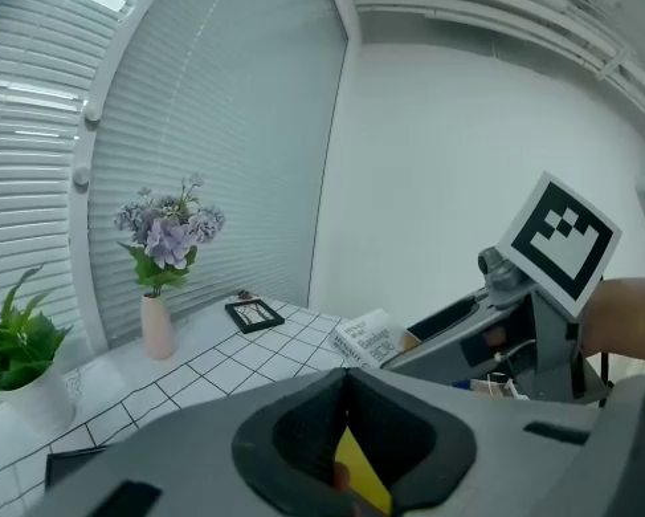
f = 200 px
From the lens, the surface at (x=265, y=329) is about 47.9 cm away.
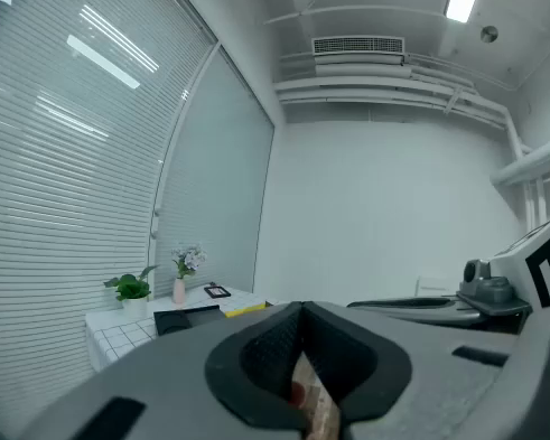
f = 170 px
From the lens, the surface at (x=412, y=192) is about 145.7 cm away.
